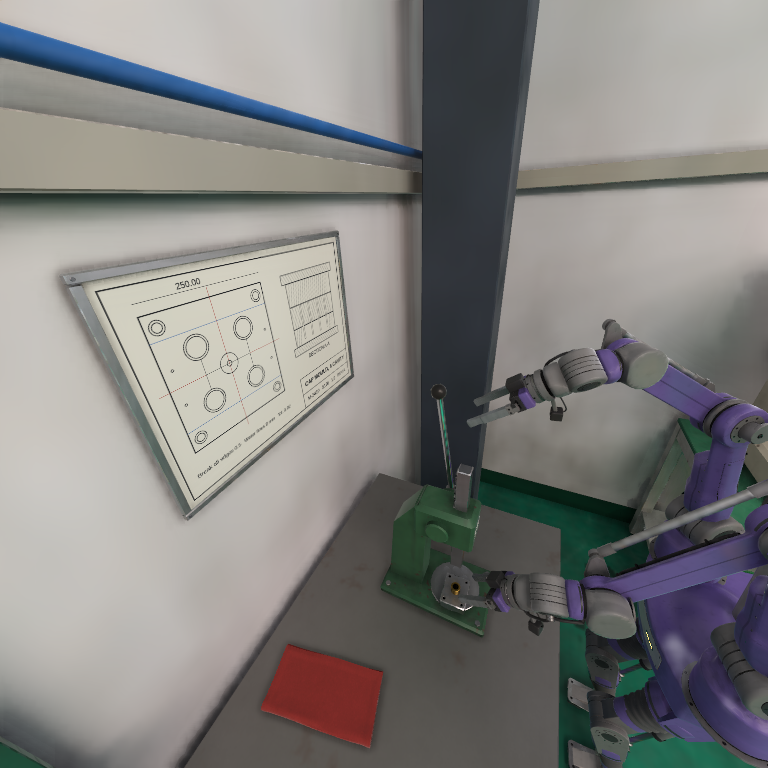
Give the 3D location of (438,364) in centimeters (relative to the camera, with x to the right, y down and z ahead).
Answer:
(23.0, -8.2, 137.2)

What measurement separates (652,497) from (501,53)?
2149 mm

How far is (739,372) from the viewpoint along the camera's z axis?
1468mm

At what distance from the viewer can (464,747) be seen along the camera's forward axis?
26.95 inches

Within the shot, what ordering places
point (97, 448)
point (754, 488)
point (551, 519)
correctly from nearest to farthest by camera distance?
1. point (97, 448)
2. point (754, 488)
3. point (551, 519)

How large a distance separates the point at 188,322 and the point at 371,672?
0.896 metres

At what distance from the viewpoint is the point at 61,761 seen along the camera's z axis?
1.628 ft

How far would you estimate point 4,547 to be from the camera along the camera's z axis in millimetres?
399

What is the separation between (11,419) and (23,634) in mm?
294

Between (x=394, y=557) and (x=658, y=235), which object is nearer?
(x=394, y=557)

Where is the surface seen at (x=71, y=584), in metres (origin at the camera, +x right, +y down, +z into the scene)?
(-0.451, 0.289, 0.469)

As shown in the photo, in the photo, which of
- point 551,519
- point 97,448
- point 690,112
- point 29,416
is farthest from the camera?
point 551,519

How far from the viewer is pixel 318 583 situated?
999 mm

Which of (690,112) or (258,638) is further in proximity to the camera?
(690,112)

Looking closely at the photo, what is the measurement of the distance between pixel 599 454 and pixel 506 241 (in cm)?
147.0

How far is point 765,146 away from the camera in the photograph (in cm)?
115.0

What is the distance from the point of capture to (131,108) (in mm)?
439

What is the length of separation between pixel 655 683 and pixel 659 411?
4.077 ft

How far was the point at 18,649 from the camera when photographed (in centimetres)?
42.7

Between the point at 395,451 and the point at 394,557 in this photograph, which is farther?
the point at 395,451

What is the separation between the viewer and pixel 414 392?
174.9 cm

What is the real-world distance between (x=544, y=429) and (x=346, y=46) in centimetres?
196.3

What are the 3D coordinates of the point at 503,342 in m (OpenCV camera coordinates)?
(0.687, -0.239, 1.868)
